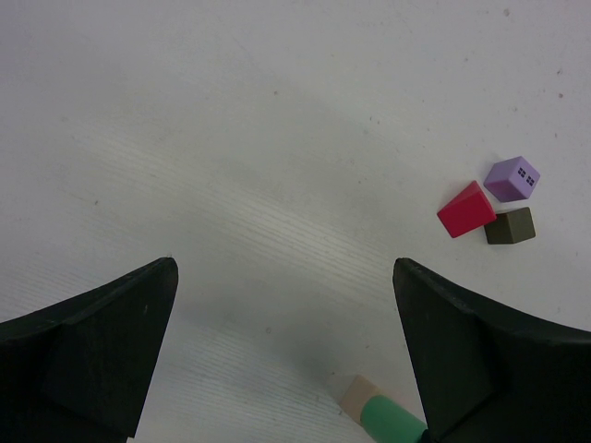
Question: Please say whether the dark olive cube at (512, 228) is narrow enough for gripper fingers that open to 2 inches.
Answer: Yes

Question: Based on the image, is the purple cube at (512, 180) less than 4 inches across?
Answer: Yes

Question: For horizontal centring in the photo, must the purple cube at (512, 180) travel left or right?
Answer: Left

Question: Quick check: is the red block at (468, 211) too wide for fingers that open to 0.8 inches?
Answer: Yes

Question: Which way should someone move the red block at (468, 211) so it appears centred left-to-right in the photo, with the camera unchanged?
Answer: Left

